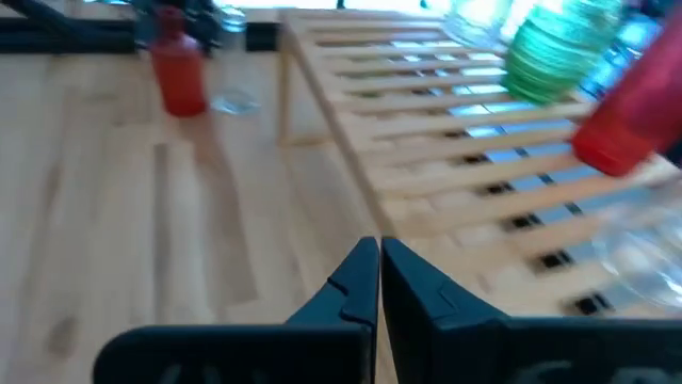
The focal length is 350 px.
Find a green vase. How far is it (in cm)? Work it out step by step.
Pixel: (565, 36)
Endpoints: (526, 20), (592, 66)
Size in pixels = √((592 − 526)² + (66 − 20)²) = 80 px
Physical size ≈ 6.1 cm
Depth = focal length × physical size ÷ size in pixels = 350 × 6.1 ÷ 80 = 26.7 cm
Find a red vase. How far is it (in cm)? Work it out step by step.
Pixel: (174, 49)
Endpoints: (154, 67), (201, 55)
Size in pixels = √((201 − 154)² + (67 − 55)²) = 49 px
Physical size ≈ 5.8 cm
Depth = focal length × physical size ÷ size in pixels = 350 × 5.8 ÷ 49 = 41.4 cm
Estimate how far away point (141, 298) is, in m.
0.30
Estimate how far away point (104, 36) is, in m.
0.52
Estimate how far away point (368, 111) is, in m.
0.25
